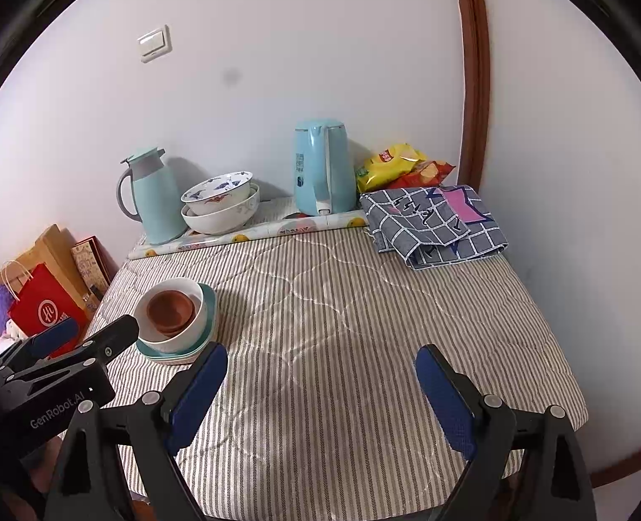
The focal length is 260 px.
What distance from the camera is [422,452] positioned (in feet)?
0.691

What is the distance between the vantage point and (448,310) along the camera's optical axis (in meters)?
0.358

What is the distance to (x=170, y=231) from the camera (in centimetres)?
58.0

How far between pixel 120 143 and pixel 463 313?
3.020 feet

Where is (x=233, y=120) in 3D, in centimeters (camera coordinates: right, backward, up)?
(-21.8, -55.3, 35.3)

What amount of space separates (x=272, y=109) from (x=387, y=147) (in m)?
0.315

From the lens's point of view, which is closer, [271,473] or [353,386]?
[271,473]

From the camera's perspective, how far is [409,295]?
0.389 metres

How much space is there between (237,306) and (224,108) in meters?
0.483

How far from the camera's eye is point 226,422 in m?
0.257

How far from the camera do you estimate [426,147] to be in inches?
24.86

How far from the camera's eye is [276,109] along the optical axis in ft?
1.808

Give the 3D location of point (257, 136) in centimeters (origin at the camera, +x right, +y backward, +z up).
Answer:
(-15.8, -58.9, 31.7)

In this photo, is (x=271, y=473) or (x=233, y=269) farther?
(x=233, y=269)

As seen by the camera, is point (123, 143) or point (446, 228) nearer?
point (446, 228)

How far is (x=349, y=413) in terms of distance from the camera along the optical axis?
0.260 meters

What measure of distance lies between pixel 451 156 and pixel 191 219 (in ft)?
2.344

